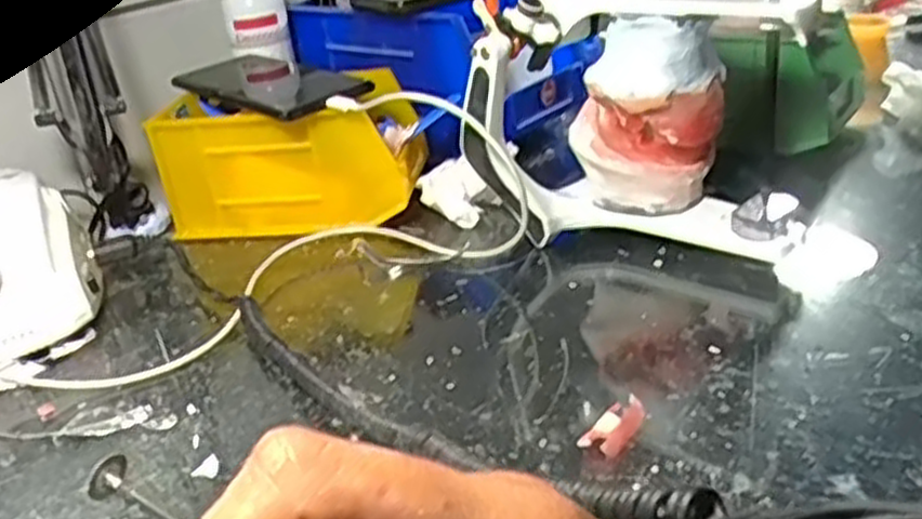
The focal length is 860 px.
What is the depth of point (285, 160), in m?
0.57
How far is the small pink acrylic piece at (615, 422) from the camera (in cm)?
36.6
